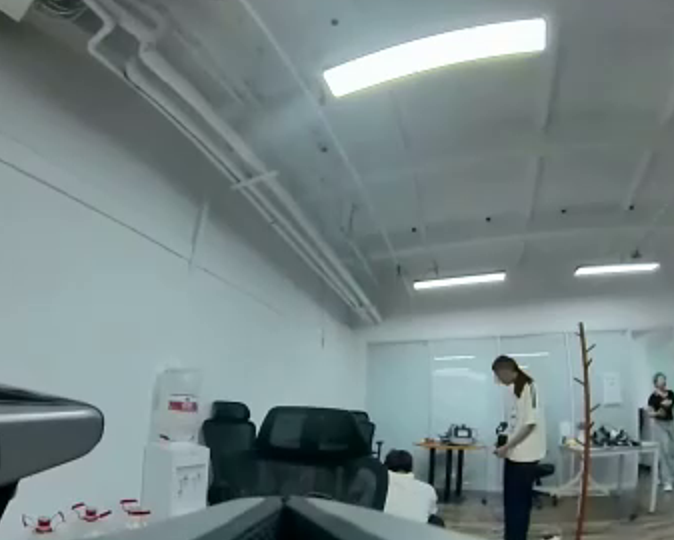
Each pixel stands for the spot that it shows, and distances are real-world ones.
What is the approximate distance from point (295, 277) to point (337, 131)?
1.52m

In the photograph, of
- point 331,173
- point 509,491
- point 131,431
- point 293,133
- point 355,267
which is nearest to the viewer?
point 131,431

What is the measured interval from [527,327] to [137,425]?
15.460ft

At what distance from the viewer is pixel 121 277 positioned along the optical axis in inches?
57.21

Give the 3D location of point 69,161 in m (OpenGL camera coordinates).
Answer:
(-1.394, 0.692, -1.279)

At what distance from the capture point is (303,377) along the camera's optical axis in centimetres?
307.6

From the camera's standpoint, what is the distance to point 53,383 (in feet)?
3.10

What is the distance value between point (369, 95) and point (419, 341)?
10.983ft

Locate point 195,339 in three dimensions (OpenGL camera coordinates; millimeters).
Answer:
(-959, -440, -1855)

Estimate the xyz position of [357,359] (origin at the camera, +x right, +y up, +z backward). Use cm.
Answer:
(34.4, -139.9, -469.1)

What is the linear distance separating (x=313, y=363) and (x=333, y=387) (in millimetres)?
645

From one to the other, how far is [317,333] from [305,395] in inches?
31.22

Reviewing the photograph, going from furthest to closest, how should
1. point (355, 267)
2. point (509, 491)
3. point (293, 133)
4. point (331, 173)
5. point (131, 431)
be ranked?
point (355, 267)
point (331, 173)
point (293, 133)
point (509, 491)
point (131, 431)

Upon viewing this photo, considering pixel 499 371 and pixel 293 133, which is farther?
pixel 293 133

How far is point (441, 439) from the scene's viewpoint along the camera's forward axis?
334.7 cm

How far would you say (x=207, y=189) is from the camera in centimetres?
229.6

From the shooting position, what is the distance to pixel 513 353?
3940mm

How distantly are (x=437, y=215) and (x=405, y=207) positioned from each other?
45.7 centimetres

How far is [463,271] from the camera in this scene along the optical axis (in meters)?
4.60

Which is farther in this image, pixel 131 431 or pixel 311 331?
pixel 311 331

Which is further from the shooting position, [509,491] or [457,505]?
[457,505]

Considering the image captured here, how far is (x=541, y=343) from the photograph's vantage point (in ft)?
12.64

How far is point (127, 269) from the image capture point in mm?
1505
